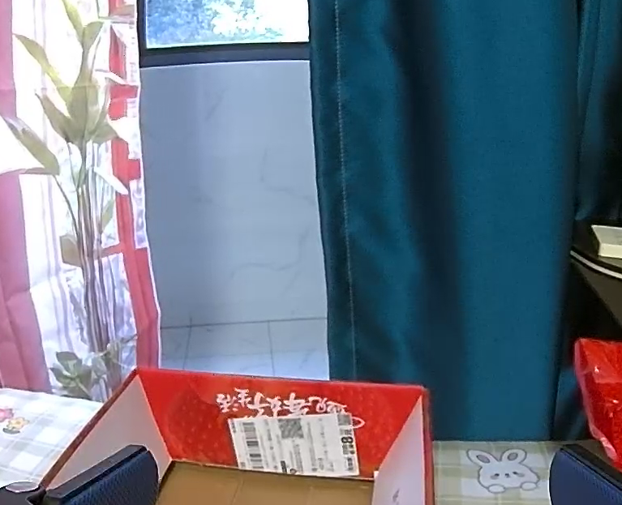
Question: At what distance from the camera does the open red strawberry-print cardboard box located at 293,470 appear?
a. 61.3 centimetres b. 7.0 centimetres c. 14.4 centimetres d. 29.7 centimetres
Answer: a

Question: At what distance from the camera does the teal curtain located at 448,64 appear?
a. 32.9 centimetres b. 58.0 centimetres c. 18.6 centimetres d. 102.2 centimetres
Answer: b

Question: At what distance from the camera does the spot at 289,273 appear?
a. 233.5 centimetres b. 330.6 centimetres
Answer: a

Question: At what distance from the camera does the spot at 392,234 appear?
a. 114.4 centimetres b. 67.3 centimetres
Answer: b

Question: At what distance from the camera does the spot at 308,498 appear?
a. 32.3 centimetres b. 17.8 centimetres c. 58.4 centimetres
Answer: c

